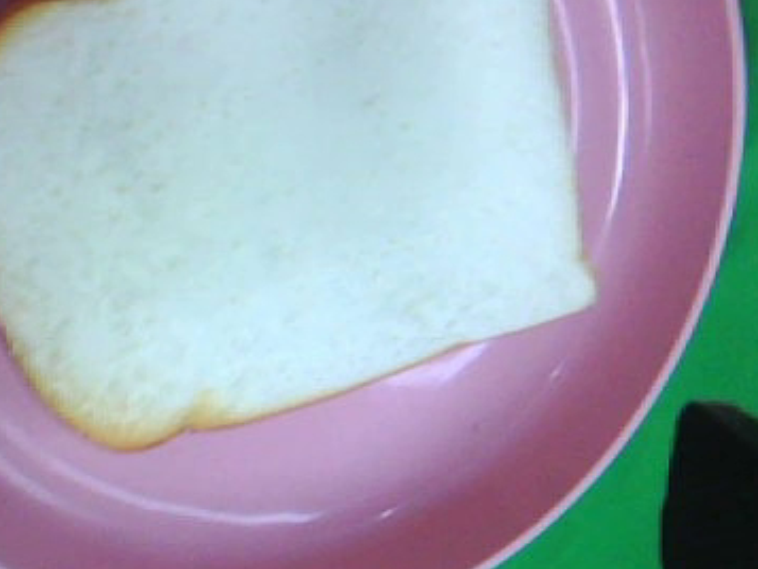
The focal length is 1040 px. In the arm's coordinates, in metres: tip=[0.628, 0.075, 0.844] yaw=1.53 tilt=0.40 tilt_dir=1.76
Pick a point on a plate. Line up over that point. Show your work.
Plate: at (317, 521)
Going straight down, the gripper lands at: (92, 255)
Offset right in the image ≈ 0.056 m
Offset up in the image ≈ -0.077 m
Image right, in the arm's axes = (cos(yaw), sin(yaw)) = (cos(1.53), sin(1.53)) = (0.041, 0.999)
Image up, in the arm's axes = (-sin(yaw), cos(yaw)) = (-0.999, 0.041)
Move = offset right × image right + offset up × image up = 0.056 × (0.041, 0.999) + (-0.077) × (-0.999, 0.041) = (0.079, 0.053) m
Goal = tip + move = (0.628, 0.075) + (0.079, 0.053) = (0.707, 0.128) m
Length of the move = √(0.079² + 0.053²) = 0.095 m
Lined up to begin with (within 0.02 m)? 0.095 ≥ 0.02, so no
